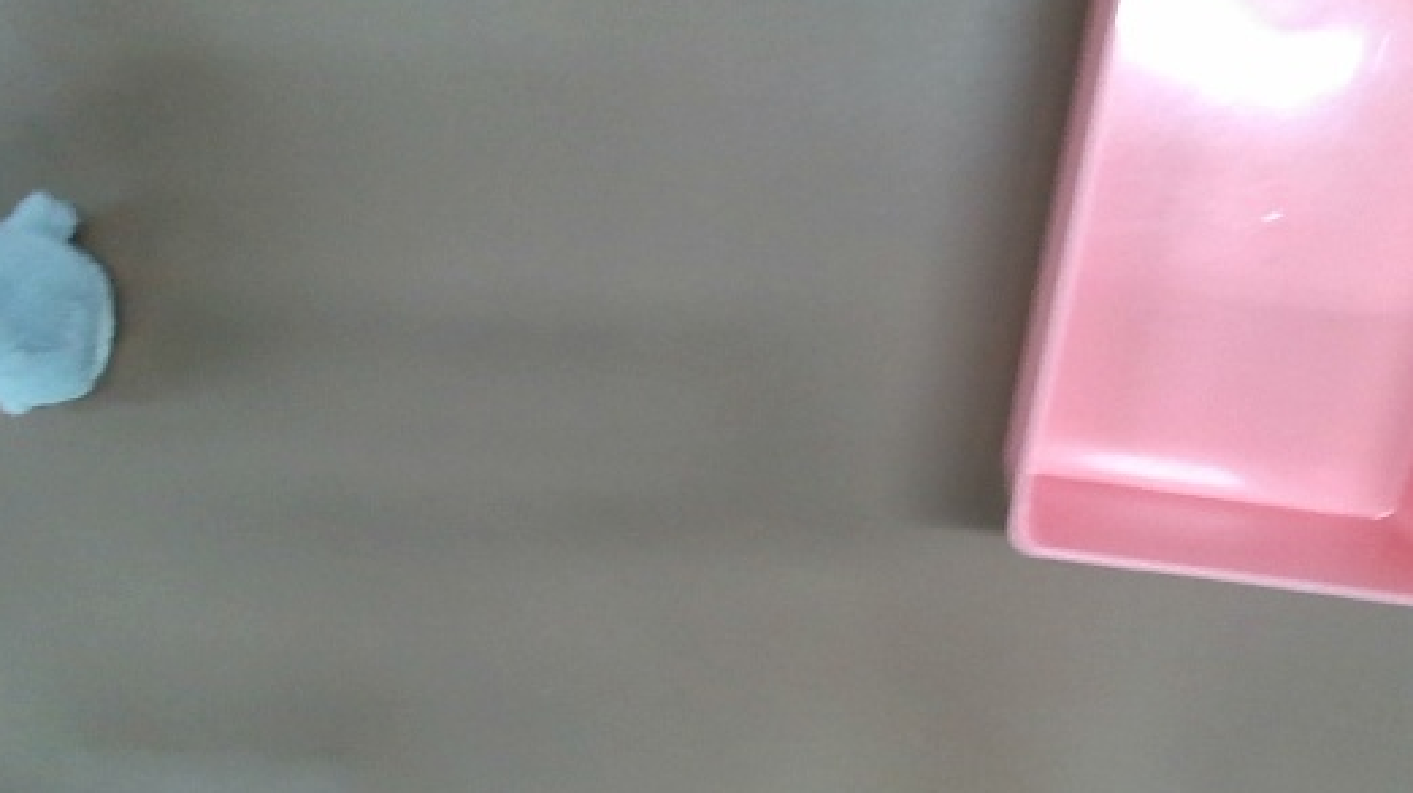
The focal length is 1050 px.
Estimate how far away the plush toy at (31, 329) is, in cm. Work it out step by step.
Actual size ≈ 11.2 cm
Opposite edges: (31, 196), (31, 407)
Size in the image = 407 - 196 = 211 px
Depth = focal length × actual size / size in the image = 1050 × 11.2 / 211 = 55.7 cm
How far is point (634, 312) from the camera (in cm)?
56.0
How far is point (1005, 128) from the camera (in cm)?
52.0
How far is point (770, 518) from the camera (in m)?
0.597
